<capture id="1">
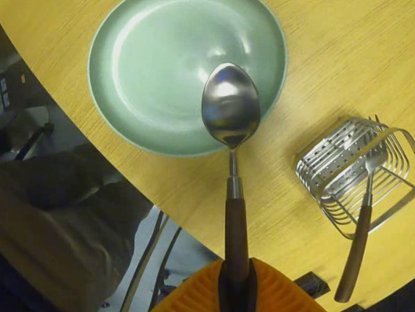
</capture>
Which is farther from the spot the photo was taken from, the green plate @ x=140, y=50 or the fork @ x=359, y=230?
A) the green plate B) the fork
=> A
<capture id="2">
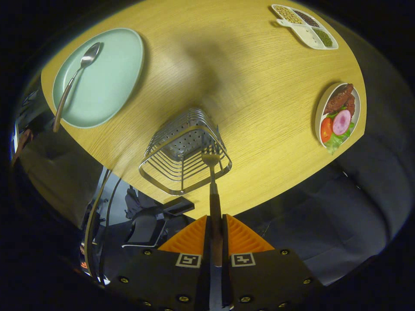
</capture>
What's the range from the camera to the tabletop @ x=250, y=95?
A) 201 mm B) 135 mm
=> A
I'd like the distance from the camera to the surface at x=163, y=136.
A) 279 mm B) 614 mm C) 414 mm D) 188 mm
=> D
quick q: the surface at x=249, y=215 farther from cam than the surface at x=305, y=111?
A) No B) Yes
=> B
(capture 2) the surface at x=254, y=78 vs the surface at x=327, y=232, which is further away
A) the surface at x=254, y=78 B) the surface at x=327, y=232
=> B
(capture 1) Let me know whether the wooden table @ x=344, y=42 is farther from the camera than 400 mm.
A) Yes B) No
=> B
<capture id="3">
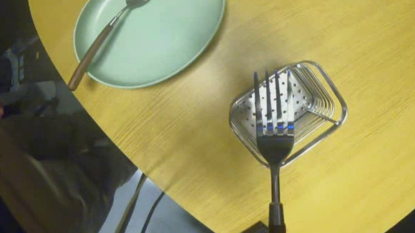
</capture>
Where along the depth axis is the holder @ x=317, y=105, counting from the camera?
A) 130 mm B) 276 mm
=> B
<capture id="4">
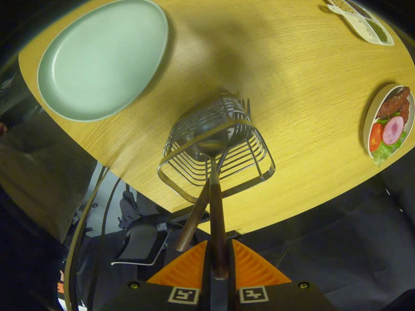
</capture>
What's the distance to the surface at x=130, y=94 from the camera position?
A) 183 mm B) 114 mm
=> A
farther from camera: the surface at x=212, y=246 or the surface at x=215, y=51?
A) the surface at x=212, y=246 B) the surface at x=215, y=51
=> B
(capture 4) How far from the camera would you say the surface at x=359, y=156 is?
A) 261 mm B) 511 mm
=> A
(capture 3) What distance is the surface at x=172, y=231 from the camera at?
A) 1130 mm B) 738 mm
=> A
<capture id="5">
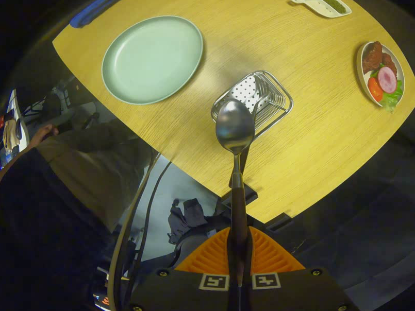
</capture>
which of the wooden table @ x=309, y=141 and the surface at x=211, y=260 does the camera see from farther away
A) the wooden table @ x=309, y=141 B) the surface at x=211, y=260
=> A
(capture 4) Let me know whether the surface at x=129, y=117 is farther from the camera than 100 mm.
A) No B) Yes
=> B
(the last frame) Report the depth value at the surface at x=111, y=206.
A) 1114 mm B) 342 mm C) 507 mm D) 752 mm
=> B
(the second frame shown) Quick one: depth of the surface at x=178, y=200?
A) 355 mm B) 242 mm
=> A
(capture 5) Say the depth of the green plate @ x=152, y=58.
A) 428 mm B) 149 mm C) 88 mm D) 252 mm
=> D
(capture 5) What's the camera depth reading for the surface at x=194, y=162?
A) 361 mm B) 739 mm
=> A
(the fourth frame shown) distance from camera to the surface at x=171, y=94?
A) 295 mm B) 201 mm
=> B
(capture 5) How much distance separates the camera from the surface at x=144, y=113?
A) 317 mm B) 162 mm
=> A
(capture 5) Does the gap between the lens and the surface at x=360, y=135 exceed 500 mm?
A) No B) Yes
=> A
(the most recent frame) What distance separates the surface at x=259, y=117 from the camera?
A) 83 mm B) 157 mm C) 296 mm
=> C
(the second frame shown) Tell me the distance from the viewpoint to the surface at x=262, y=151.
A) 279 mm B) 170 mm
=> A
